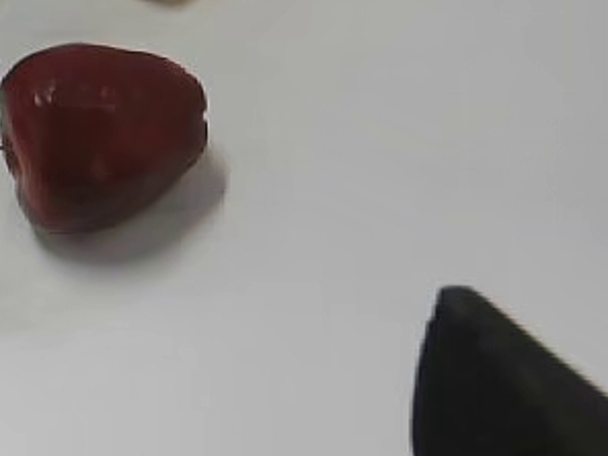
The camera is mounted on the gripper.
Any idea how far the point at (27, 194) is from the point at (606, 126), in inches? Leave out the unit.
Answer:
10.1
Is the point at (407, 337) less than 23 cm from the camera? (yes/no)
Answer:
No
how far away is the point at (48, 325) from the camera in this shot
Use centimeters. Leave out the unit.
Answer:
38.8
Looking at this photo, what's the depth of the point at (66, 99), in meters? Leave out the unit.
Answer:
0.367
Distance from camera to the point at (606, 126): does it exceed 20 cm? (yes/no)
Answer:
Yes
